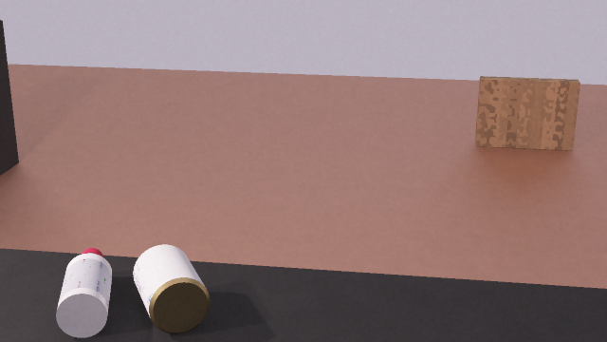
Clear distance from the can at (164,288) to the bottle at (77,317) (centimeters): 2.9
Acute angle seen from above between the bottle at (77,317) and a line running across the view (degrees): 81
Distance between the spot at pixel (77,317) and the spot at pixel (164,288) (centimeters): 11.2
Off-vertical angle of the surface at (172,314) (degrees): 0
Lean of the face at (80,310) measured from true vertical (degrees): 0
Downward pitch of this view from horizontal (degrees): 19
